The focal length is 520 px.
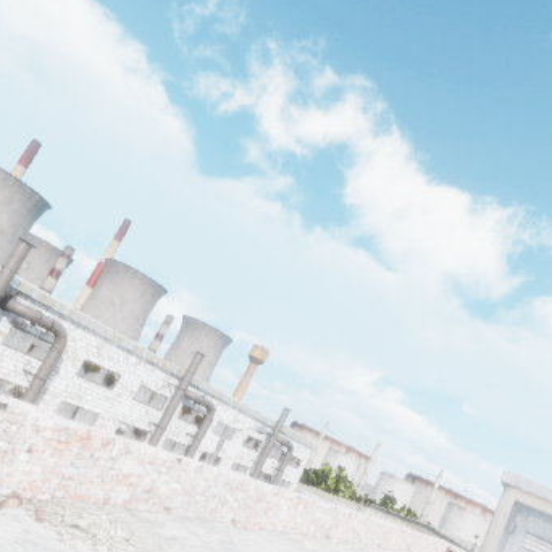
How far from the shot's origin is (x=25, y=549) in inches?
151

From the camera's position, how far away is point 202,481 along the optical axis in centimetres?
748

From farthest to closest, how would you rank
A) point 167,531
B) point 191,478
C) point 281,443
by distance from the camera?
1. point 281,443
2. point 191,478
3. point 167,531

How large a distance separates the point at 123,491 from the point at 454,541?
206 ft

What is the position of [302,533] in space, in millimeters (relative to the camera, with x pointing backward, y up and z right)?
(-10596, -5743, 595)

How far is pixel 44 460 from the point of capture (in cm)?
513

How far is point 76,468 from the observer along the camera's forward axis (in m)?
5.69

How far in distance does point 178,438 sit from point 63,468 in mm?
32340

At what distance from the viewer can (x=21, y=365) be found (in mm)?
26104

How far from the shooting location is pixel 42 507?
497cm

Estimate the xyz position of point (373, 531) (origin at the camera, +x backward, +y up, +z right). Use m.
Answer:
(-14.48, -7.88, 3.00)

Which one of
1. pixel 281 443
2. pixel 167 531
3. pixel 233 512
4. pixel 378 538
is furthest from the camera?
pixel 281 443

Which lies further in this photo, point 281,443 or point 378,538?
point 281,443

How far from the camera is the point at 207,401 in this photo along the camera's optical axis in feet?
117

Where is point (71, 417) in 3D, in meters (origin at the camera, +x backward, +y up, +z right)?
(-50.59, -14.27, -19.78)

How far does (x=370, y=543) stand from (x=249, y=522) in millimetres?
8039

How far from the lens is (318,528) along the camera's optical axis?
1122 centimetres

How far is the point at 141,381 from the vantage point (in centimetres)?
3225

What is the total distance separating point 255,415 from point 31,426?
38.8m

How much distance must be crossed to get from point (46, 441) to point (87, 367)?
153ft

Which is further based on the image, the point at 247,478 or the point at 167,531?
the point at 247,478

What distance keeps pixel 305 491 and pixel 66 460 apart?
247ft
